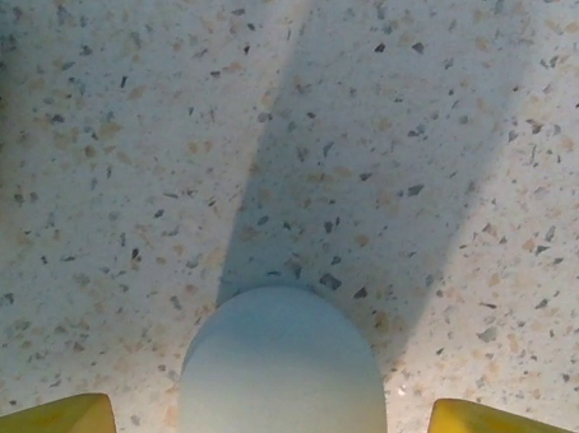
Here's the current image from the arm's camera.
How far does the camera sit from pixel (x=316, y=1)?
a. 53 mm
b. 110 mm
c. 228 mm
b
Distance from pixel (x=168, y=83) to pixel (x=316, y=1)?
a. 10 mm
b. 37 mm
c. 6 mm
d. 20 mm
b
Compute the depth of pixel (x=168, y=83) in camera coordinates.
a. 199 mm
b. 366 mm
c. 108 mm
c
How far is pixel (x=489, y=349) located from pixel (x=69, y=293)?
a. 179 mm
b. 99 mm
b
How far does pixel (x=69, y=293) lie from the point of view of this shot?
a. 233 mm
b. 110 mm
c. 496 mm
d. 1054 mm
b
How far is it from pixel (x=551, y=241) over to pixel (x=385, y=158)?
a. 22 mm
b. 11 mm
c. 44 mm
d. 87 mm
c
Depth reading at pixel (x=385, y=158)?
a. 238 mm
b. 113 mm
b
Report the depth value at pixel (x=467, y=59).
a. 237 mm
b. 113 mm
b
